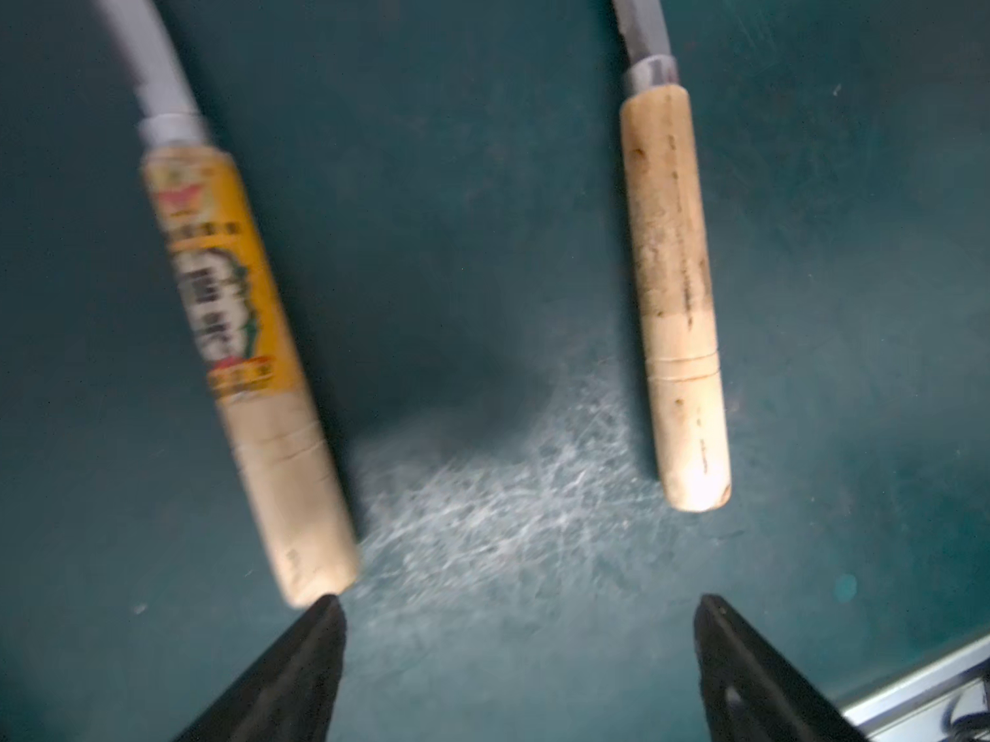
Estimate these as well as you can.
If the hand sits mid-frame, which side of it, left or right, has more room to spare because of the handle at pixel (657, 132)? Left.
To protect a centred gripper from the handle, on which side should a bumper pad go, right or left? Right.
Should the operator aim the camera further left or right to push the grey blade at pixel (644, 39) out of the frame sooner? Left.
